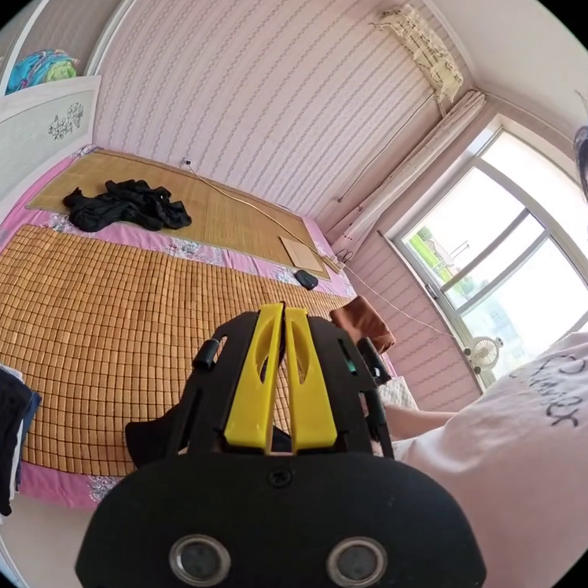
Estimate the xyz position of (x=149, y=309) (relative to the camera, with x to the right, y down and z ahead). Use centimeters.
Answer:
(-55.1, 5.4, 73.7)

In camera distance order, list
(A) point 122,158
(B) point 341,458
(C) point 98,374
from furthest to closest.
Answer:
(A) point 122,158 → (C) point 98,374 → (B) point 341,458

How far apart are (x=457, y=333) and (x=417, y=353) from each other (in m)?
0.439

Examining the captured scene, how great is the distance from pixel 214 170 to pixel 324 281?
135.8cm

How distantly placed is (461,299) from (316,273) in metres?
1.438

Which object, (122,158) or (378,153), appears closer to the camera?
(122,158)

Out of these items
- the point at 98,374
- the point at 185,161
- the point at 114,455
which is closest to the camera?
the point at 114,455

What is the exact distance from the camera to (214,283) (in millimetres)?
1023

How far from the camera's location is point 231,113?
1370 millimetres

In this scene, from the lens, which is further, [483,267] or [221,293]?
[483,267]

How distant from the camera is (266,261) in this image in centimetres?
141.2

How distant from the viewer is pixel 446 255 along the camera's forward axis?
1.951 metres

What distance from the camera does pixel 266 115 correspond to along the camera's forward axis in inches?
57.62

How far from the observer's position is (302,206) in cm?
230.7

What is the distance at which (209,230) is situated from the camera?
126.9 centimetres

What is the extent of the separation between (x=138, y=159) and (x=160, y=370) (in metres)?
1.686

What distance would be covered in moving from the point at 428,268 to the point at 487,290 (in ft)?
2.257

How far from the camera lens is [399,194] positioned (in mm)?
2147

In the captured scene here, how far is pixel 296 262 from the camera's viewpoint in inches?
63.87

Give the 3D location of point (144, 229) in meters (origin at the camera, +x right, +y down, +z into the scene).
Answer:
(-0.762, -0.336, 0.952)

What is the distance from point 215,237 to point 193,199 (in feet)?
1.359

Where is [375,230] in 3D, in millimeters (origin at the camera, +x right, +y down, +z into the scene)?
(954, -745, 2445)

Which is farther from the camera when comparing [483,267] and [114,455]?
[483,267]
